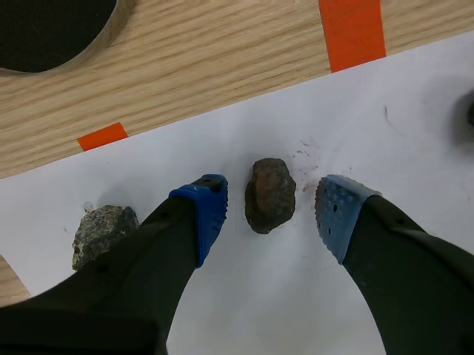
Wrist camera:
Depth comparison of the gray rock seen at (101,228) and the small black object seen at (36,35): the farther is the gray rock.
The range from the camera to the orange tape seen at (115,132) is 4.5 inches.
